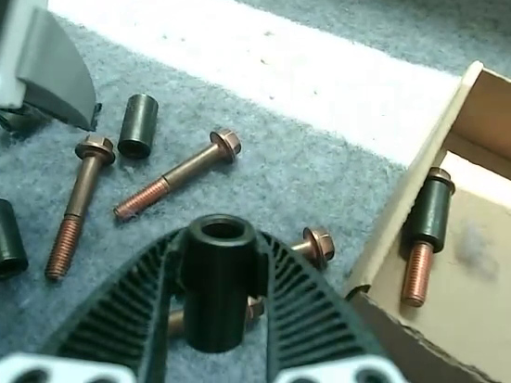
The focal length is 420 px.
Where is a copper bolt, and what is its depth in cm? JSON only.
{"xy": [95, 150], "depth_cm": 21.7}
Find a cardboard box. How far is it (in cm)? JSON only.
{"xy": [466, 336], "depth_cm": 18.9}
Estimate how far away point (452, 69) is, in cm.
30.1
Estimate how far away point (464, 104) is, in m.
0.24
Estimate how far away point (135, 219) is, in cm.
21.0
